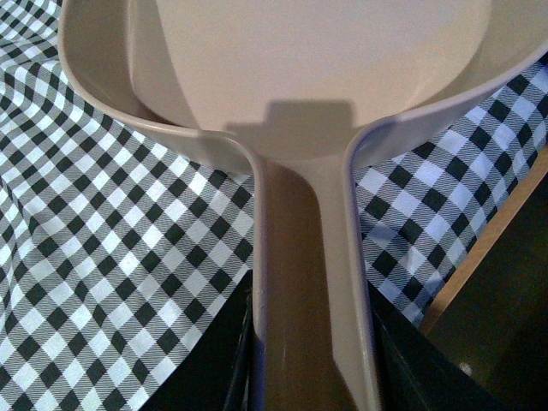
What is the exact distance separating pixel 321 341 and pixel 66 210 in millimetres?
195

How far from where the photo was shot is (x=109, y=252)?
7.86 inches

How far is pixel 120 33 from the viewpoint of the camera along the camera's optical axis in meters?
0.193

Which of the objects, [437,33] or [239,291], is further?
[437,33]

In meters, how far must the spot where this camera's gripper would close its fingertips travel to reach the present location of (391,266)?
0.083

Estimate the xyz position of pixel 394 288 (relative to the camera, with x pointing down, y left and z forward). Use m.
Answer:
(0.038, -0.059, 0.167)

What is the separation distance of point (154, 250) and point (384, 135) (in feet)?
0.474

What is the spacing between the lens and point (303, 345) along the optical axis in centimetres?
8.9

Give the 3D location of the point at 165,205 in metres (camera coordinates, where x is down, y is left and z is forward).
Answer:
(-0.003, 0.063, 0.201)

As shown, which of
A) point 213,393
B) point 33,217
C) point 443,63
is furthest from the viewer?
point 33,217

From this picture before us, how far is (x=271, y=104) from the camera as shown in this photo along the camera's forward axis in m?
0.175

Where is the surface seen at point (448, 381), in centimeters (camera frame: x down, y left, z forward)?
(3.2, -3.3, 6.3)

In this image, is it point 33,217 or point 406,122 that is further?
point 33,217

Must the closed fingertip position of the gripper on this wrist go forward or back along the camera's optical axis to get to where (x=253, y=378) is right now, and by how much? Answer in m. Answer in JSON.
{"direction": "back", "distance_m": 0.029}

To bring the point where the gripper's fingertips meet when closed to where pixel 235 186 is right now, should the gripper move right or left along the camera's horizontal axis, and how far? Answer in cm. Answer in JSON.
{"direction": "left", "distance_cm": 3.0}

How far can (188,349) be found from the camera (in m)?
0.170

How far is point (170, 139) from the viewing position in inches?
4.22

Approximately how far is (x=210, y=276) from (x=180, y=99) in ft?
0.315

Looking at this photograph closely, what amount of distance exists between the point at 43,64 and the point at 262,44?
178mm

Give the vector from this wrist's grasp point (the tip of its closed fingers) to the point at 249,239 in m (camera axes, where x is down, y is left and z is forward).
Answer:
(-0.006, 0.021, 0.079)

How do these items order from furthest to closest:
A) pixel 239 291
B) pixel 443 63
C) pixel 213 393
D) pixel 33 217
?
pixel 33 217, pixel 443 63, pixel 239 291, pixel 213 393

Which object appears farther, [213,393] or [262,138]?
[262,138]

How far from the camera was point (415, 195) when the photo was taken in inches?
6.87

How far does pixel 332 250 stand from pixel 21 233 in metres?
0.213

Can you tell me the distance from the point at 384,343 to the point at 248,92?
0.144 metres

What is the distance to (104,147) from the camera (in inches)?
9.00

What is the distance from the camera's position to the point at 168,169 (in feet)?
0.686
